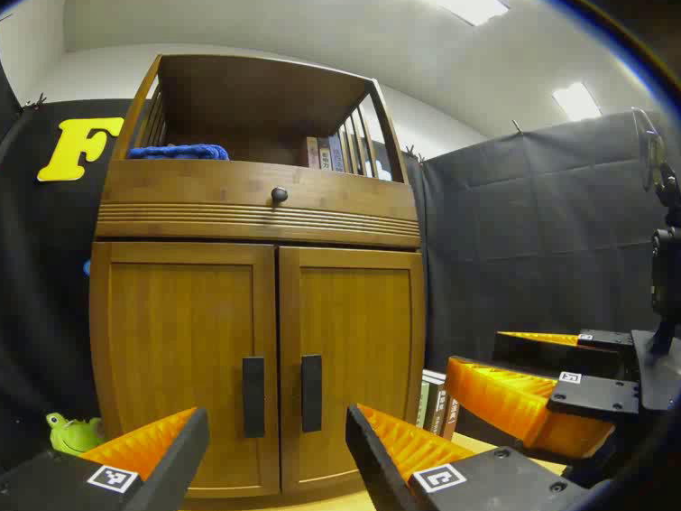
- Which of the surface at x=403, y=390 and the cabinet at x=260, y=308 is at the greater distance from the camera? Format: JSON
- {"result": "surface at x=403, y=390"}
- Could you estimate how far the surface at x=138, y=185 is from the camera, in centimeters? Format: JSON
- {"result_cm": 35.8}
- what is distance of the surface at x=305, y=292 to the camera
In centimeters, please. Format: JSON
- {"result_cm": 43.9}
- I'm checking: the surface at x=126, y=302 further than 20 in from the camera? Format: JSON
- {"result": false}
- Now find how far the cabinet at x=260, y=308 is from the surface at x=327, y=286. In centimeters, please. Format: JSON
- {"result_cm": 11.7}
